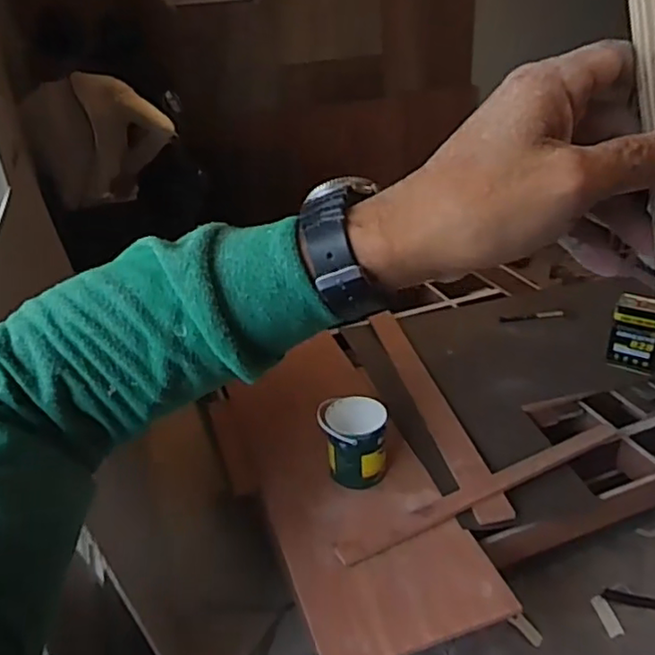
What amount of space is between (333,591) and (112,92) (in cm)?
188.0

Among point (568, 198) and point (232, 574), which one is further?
point (232, 574)

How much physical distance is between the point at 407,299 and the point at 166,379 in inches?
104.37

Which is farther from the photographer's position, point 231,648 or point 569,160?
point 231,648

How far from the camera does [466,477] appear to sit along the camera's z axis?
1774 mm

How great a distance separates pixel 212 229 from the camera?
0.31m

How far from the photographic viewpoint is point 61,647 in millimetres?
1241

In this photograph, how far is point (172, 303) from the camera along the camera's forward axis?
0.985 feet

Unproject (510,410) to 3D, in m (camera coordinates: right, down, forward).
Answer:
(0.702, 0.318, 2.407)

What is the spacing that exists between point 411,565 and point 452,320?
1.33 metres

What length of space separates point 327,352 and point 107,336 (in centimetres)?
195.3

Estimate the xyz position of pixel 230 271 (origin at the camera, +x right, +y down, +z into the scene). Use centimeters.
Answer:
(-4.5, -2.6, 29.2)

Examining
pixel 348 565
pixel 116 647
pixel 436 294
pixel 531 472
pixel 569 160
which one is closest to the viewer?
pixel 569 160

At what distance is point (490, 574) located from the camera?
148.7cm

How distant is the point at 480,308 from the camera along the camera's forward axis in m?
2.62

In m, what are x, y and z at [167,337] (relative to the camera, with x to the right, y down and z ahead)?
(-0.077, 0.005, 0.304)

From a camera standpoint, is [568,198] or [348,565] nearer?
[568,198]

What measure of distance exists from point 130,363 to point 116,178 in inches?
93.22

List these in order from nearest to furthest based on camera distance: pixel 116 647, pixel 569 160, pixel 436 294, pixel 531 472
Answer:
1. pixel 569 160
2. pixel 116 647
3. pixel 531 472
4. pixel 436 294

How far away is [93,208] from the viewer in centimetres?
248.0

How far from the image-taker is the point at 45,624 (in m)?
0.29

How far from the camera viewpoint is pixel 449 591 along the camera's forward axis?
147.1 centimetres

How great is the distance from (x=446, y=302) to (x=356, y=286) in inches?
103.56
